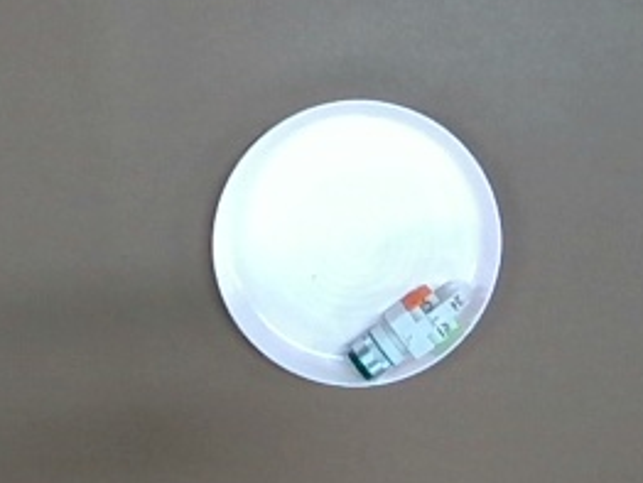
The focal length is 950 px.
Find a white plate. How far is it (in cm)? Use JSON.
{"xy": [354, 202], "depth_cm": 61.8}
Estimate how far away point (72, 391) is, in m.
0.65
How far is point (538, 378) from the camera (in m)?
0.63
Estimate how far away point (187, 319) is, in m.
0.64
